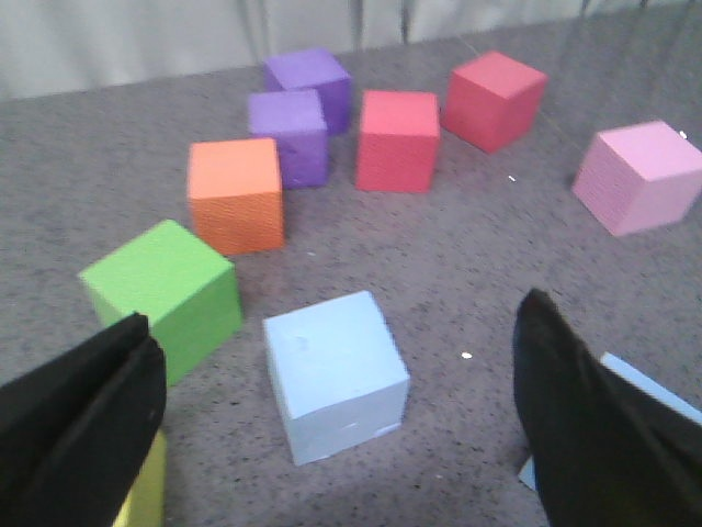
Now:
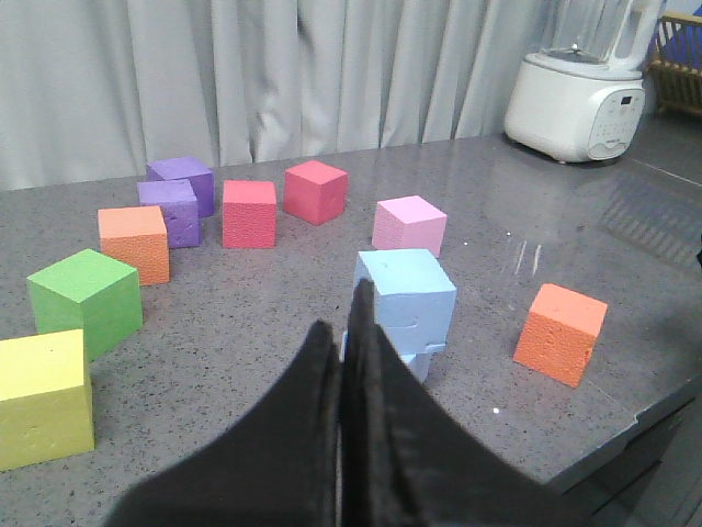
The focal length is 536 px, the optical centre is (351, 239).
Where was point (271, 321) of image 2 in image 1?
[419, 332]
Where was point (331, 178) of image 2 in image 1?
[522, 86]
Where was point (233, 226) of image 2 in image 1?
[371, 164]
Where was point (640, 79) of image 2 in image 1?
out of view
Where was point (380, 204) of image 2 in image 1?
[600, 137]
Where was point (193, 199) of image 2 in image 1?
[320, 125]
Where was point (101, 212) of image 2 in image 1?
[196, 149]
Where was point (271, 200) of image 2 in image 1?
[429, 129]
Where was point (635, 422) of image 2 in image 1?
out of view
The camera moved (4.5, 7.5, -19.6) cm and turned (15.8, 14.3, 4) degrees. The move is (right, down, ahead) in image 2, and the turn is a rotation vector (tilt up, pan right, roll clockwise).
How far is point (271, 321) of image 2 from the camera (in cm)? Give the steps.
Match in image 1: (419, 332)
Lens distortion: small
With the camera's turn undone = (419, 332) rotated by (-15.8, -14.3, -4) degrees = (296, 496)
Shift in y = 496 - 321 = 175 px
Pixels from centre = 496 - 239 = 257 px
Depth = (focal length × move down - pixels from centre × move ahead) / shift = (536 × 7.5 - 257 × (-19.6)) / 175 = (4020 - (-5037.2)) / 175 = 9057.2 / 175 = 51.8 cm
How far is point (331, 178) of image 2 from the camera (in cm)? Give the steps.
Match in image 1: (522, 86)
Lens distortion: small
With the camera's turn undone = (522, 86) rotated by (-15.8, -14.3, -4) degrees = (373, 236)
Shift in y = 236 - 178 = 58 px
Pixels from centre = 236 - 239 = -3 px
Depth = (focal length × move down - pixels from centre × move ahead) / shift = (536 × 7.5 - (-3) × (-19.6)) / 58 = (4020 - 58.8) / 58 = 3961.2 / 58 = 68.3 cm
